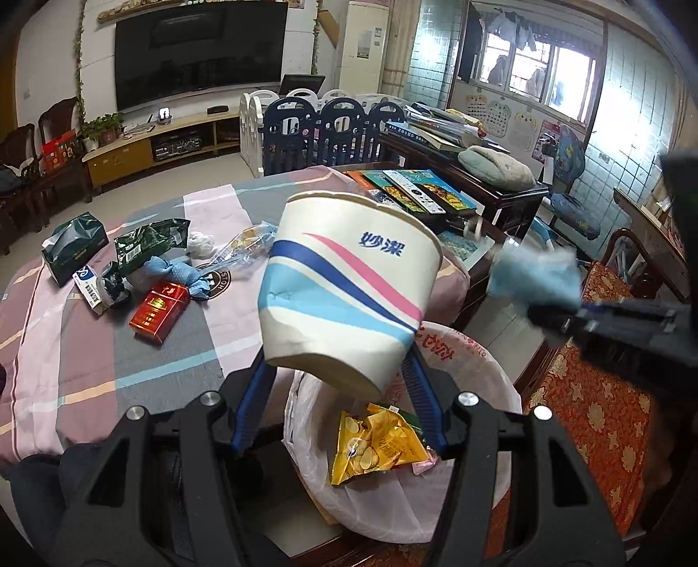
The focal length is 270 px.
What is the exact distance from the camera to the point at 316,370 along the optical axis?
0.300 feet

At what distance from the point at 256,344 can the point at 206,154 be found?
98.85 inches

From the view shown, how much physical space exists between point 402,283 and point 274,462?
2.215ft

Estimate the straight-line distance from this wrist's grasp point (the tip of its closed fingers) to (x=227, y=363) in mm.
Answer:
218

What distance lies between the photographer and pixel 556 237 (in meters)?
1.495

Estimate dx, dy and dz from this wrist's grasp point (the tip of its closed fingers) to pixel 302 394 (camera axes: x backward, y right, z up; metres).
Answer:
(-0.136, -0.037, -0.088)

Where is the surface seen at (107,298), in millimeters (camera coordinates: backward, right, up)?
(-279, -330, -27)

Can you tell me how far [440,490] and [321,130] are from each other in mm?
1862

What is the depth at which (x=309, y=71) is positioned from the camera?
226.9 centimetres

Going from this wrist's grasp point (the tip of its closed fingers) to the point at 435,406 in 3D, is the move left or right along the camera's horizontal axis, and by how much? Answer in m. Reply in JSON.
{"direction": "right", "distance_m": 0.031}

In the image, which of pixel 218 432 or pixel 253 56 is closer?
pixel 218 432

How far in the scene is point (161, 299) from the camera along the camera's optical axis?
0.319 meters

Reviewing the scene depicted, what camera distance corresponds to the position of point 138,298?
0.338 meters

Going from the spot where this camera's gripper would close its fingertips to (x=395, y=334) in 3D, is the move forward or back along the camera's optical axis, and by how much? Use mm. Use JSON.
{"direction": "back", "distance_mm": 35}

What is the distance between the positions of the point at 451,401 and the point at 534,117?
3.824 m

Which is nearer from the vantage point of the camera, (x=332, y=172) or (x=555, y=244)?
(x=332, y=172)

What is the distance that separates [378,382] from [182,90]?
2.830m

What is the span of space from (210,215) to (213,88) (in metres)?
2.363

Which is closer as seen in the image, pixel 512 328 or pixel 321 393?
pixel 321 393

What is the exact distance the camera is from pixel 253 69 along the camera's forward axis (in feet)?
6.378

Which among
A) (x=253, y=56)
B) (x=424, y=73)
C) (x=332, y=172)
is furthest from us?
(x=424, y=73)

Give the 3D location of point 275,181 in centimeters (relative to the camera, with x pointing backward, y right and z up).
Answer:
(-65.5, -16.1, 25.7)

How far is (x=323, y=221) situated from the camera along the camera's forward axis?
0.385ft

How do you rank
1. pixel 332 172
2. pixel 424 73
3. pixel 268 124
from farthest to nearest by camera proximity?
pixel 424 73, pixel 268 124, pixel 332 172

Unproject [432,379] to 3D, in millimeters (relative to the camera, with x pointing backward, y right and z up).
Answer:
(-86, 33, -35)

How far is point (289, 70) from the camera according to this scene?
84.71 inches

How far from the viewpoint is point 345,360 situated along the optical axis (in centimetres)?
8.3
